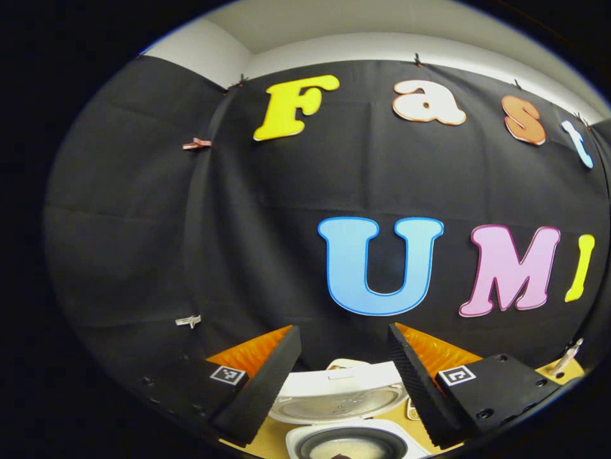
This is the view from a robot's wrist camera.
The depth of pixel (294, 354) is 5.1 inches.
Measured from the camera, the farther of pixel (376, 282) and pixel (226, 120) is pixel (226, 120).
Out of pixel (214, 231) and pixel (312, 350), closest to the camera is pixel (312, 350).
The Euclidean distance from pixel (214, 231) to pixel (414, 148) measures 27.8 inches.
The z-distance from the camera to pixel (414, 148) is 18.4 inches.
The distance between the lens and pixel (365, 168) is 20.4 inches.
